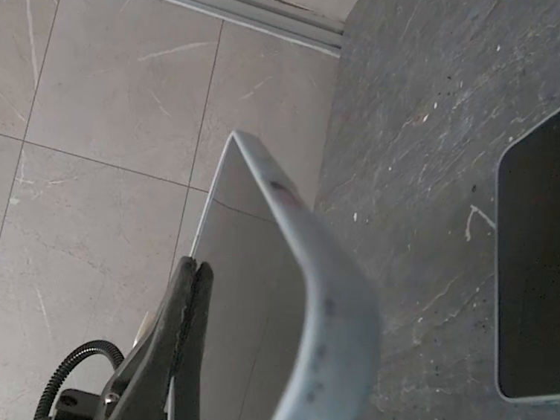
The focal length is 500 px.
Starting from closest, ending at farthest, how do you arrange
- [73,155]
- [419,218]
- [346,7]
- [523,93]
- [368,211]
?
[523,93]
[419,218]
[368,211]
[73,155]
[346,7]

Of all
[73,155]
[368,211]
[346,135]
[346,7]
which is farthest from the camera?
[346,7]

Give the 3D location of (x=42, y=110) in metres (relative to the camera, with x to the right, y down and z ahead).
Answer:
(-0.356, -0.137, 0.726)

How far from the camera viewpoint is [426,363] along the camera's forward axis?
1.233ft

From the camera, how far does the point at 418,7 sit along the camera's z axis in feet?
1.866

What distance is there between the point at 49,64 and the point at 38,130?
9.8 cm

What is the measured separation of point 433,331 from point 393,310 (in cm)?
6.4

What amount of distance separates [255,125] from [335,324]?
2.541ft

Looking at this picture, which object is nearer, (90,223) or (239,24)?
(90,223)

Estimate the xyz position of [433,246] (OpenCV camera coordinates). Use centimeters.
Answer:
(11.5, 3.0, 41.2)

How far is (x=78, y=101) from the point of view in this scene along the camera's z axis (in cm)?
74.6

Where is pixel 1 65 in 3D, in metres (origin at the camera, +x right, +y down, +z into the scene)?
(-0.414, -0.199, 0.723)

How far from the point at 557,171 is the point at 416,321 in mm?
148

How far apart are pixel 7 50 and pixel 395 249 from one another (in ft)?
2.053

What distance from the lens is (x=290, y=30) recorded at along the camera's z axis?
0.858m

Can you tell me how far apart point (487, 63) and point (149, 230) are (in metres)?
0.483

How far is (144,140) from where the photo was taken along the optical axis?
2.501ft

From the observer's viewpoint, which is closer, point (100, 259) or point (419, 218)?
point (419, 218)

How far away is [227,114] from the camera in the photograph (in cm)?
81.3

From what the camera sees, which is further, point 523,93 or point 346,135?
point 346,135

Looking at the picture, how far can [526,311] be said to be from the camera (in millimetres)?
288

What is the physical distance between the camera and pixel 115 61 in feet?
2.551

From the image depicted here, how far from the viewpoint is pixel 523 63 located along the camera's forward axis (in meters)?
0.377
